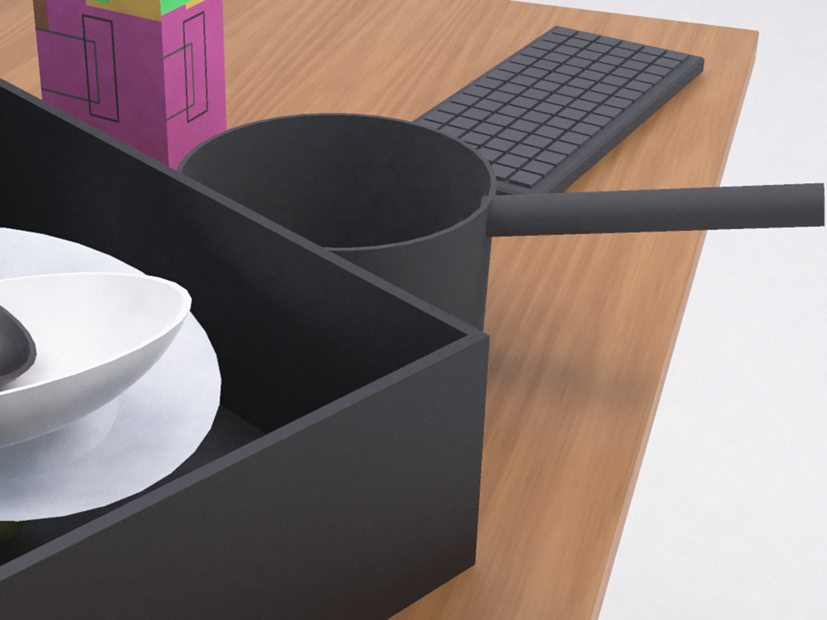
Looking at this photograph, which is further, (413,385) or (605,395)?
(605,395)

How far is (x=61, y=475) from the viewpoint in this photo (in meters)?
0.66

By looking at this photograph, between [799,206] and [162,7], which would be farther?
[162,7]

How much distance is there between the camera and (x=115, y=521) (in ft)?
1.75

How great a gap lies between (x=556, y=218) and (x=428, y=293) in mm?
77

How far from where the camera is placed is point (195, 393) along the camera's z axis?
70.1cm

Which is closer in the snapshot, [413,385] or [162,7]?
[413,385]

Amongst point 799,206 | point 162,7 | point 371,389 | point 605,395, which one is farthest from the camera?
point 162,7

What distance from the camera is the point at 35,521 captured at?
721 millimetres

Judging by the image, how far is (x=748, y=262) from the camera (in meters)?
2.83

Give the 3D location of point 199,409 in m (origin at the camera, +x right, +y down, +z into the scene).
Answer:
(-0.094, 0.044, 0.691)

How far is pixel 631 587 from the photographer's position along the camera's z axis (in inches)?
80.36

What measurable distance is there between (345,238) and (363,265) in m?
0.18

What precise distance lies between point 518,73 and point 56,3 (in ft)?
1.24

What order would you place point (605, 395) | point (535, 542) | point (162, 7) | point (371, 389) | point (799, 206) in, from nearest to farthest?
point (371, 389), point (535, 542), point (799, 206), point (605, 395), point (162, 7)

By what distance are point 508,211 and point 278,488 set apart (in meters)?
0.27

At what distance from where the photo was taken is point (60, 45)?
0.96 meters

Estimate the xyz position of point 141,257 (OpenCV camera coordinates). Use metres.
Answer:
(-0.141, -0.027, 0.817)

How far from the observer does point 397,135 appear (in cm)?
90.5

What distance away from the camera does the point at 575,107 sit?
3.703ft

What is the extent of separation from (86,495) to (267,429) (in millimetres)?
161

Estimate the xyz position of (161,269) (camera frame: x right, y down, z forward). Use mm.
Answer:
(-129, -21, 806)

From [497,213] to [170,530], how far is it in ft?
1.03
